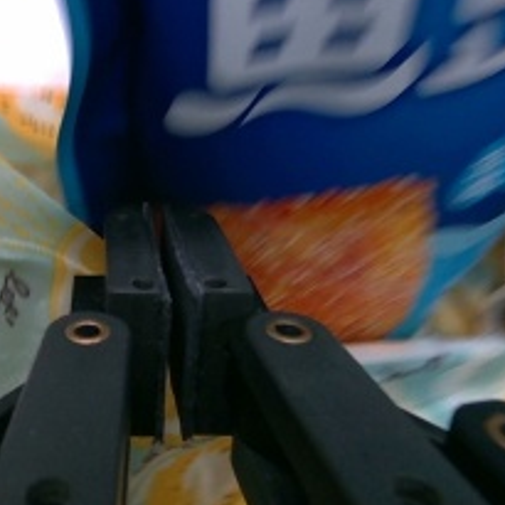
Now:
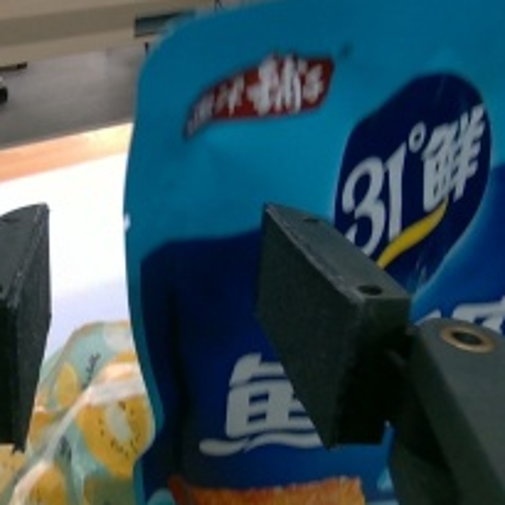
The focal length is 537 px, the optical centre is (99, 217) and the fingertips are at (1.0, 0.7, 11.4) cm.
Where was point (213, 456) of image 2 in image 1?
[185, 136]
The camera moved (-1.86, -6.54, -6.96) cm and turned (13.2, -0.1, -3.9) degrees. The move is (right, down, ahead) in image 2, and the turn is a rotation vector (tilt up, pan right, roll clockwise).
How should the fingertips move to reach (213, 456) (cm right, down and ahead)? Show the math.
Same point in image 1: (185, 136)
Lens distortion: small
With the camera's turn undone = (185, 136) rotated by (-13.2, 0.1, 3.9) degrees = (186, 266)
Disparity in y = 266 − 456 = -190 px
Pixels from centre = 266 − 217 = 49 px
Depth = (focal length × move down − pixels from centre × move ahead) ÷ disparity = (537 × (-6.54) − 49 × (-6.96)) ÷ (-190) = (-3511.98 − (-341.04)) ÷ (-190) = -3170.94 ÷ (-190) = 16.7 cm
Right of the camera = (x − centre x) × depth ÷ focal length = (213 − 99) × 16.7 ÷ 537 = 3.5 cm
Down from the camera = (y − centre y) × depth ÷ focal length = (456 − 217) × 16.7 ÷ 537 = 7.4 cm
From the fingertips = (right, down, depth) − fingertips = (3.5, 7.4, 16.7) − (1.0, 0.7, 11.4) = (2.5, 6.7, 5.3) cm
Between the fingers? no
